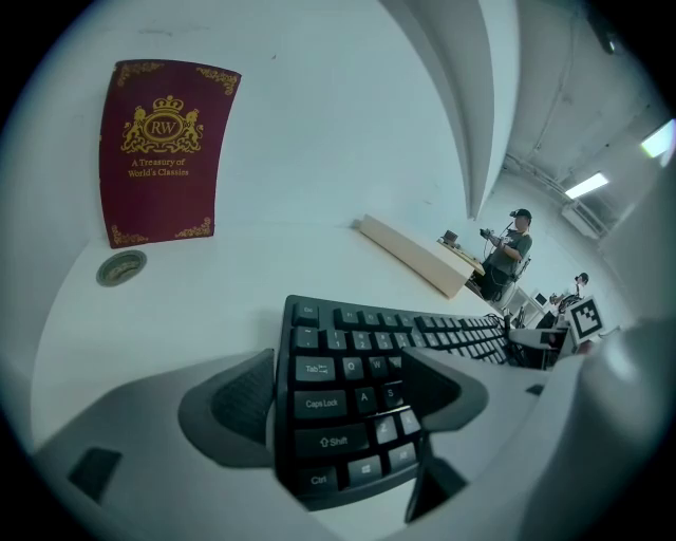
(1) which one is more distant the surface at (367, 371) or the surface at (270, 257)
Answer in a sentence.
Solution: Looking at the surface at (367, 371) and the surface at (270, 257), the one further back is the surface at (270, 257).
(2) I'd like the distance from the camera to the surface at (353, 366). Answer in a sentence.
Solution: The range from the camera to the surface at (353, 366) is 99 millimetres.
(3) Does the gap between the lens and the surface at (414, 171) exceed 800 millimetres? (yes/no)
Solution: No
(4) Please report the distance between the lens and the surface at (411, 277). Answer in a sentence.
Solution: Along the camera's viewing axis, the surface at (411, 277) is 323 millimetres out.
